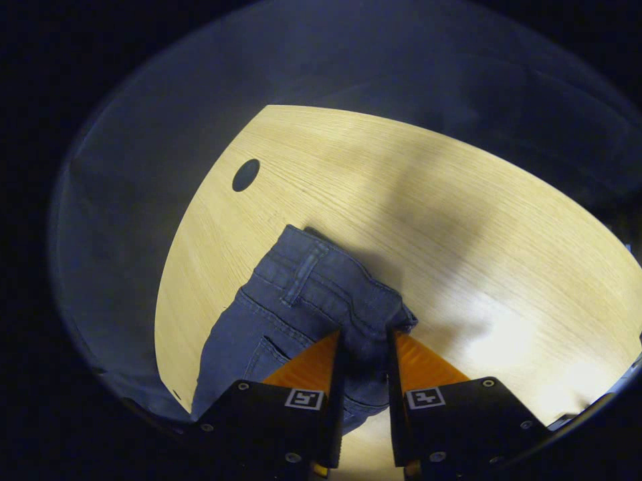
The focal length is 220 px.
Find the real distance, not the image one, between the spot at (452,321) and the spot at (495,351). 4 cm
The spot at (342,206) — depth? 18 cm
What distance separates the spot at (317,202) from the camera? 19 cm
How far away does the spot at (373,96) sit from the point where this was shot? 37 cm
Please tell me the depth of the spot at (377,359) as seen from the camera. 12 cm
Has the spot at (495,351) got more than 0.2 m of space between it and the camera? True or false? false
